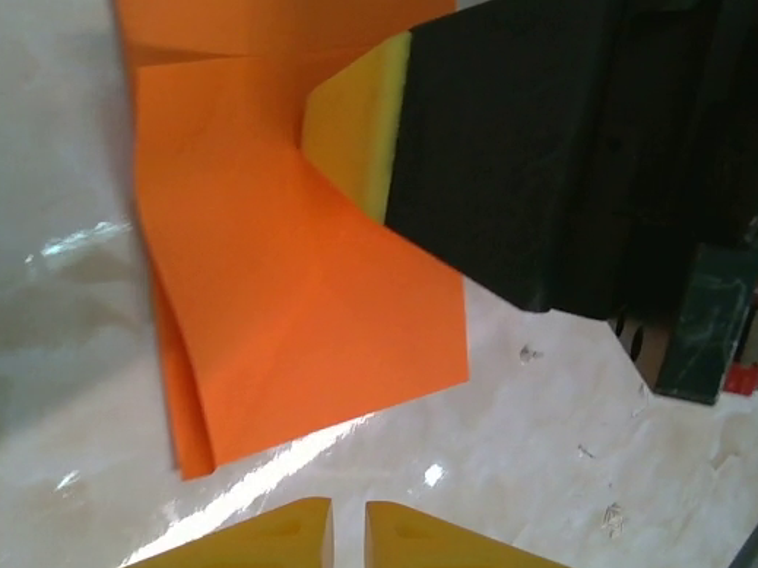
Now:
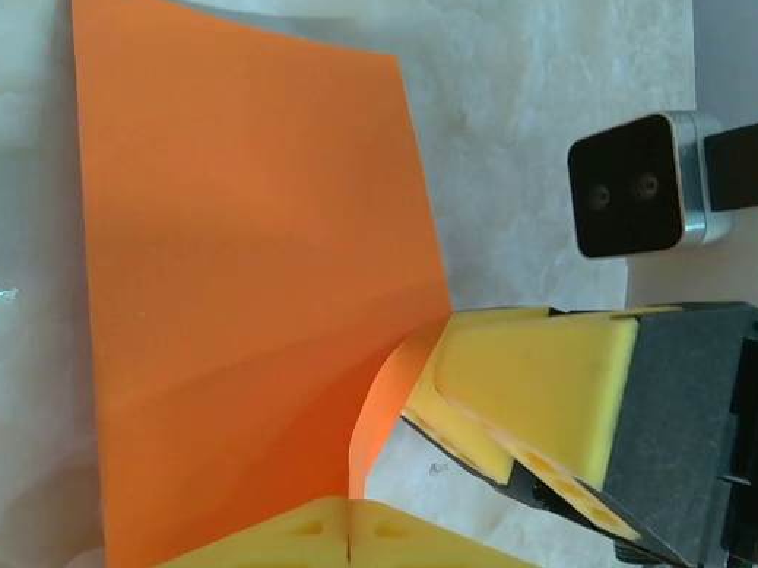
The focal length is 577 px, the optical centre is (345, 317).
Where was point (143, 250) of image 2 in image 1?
out of view
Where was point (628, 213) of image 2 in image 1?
moved
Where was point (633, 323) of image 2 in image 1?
moved
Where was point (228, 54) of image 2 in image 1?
out of view
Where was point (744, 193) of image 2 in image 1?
moved
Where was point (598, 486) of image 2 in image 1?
moved
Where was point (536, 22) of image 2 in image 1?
out of view
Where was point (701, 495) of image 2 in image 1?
moved
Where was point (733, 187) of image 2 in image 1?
moved
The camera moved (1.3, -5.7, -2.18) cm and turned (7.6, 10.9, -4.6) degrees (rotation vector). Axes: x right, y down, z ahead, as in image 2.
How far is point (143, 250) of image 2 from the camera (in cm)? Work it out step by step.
Same point in image 1: out of view, so can't triangulate
Depth ≈ 14.5 cm
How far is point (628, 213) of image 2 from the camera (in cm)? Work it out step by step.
Same point in image 1: it moved, so can't triangulate
Depth ≈ 15.8 cm
